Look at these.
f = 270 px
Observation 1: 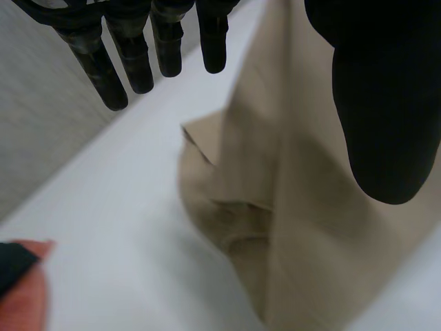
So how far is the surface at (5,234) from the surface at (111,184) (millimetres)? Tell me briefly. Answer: Just about 263 mm.
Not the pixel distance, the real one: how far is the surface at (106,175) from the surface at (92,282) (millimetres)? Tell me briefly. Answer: Somewhere around 214 mm.
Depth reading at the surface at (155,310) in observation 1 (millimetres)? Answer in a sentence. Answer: I'd say 212 mm.
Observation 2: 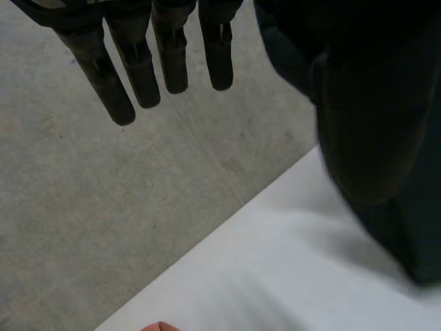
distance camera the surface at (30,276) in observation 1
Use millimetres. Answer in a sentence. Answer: It's 307 mm away.
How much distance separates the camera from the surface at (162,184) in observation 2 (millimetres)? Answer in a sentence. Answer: It's about 631 mm away.
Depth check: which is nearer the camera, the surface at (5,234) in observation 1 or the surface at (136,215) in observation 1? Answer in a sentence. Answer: I'd say the surface at (136,215) in observation 1.
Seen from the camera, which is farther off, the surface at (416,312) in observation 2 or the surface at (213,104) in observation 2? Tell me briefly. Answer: The surface at (213,104) in observation 2, I'd say.
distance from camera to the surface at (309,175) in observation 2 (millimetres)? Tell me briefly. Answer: Maybe 620 mm.
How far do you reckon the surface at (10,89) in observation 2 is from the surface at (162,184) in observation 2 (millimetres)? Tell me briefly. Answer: ~351 mm
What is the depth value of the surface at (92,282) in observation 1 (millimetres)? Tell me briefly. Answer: Estimated at 269 mm.
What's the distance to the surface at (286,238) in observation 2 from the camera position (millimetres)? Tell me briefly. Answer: Roughly 462 mm.
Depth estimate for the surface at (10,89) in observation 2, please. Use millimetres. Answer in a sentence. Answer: It's 525 mm away.
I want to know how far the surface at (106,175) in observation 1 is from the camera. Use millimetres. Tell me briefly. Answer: Roughly 447 mm.
